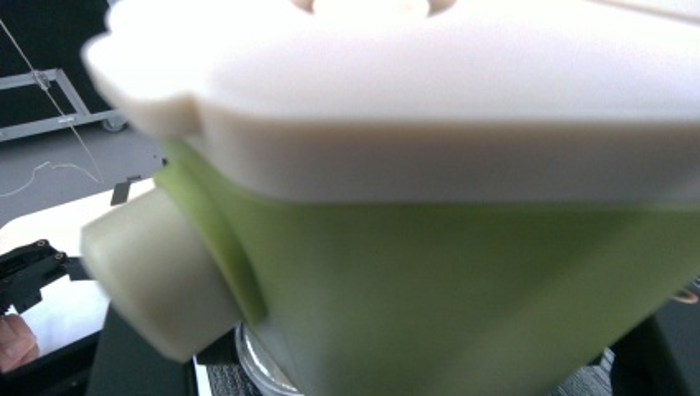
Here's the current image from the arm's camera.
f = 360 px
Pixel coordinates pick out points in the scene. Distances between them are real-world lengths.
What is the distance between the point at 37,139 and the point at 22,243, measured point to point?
Estimated: 1.612 meters.
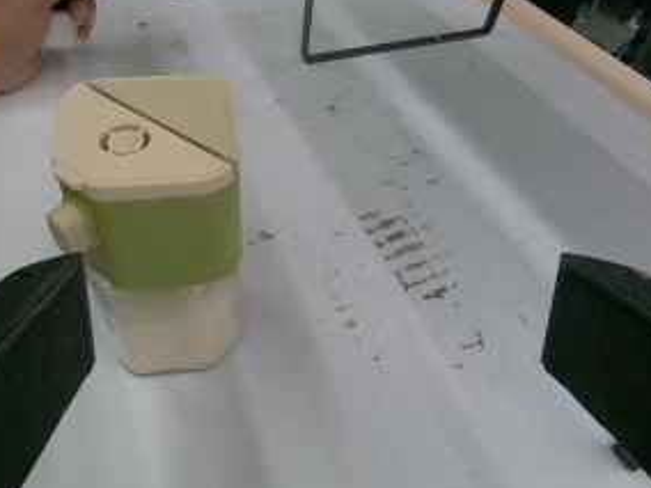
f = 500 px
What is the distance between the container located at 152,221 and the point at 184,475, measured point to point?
Estimated: 0.119 meters.
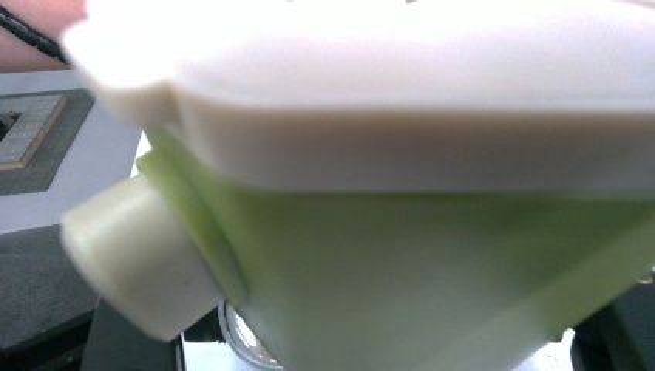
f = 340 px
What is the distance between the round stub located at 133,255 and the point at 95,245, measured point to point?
Estimated: 0.003 meters.
